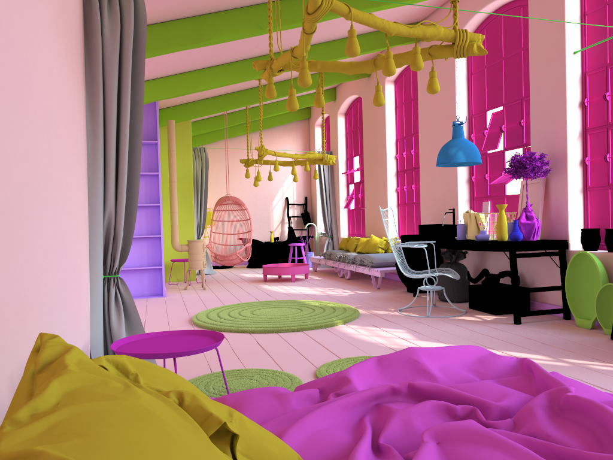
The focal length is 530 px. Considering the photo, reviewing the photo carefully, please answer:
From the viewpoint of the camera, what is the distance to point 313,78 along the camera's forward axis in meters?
9.86

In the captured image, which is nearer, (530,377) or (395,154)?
(530,377)

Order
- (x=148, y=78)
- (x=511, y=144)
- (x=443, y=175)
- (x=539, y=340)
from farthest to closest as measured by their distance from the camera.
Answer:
1. (x=443, y=175)
2. (x=148, y=78)
3. (x=511, y=144)
4. (x=539, y=340)

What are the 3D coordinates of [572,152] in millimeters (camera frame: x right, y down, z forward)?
(2735, -860, 5457)

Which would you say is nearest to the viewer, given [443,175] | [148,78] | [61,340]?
[61,340]

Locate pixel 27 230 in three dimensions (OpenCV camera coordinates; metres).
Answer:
(-0.91, -0.02, 1.73)

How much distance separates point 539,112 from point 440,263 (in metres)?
2.57

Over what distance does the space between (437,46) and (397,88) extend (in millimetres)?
5690

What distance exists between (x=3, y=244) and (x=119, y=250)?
2.05 metres

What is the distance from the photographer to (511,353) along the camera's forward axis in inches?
163

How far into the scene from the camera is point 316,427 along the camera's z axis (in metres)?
1.74

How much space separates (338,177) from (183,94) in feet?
17.8

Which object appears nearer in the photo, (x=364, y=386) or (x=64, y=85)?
(x=364, y=386)

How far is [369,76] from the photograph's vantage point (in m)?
10.3

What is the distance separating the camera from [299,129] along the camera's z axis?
46.5ft

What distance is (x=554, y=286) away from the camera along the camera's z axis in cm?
539

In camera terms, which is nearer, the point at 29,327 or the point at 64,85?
the point at 29,327

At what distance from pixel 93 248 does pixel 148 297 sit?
478 centimetres

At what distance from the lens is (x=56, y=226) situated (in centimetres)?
225

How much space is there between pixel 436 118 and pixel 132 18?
5.38 meters

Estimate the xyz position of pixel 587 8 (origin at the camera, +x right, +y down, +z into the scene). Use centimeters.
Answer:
(286, -231, 540)

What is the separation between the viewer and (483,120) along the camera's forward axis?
23.4ft

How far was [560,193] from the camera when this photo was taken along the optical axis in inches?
218
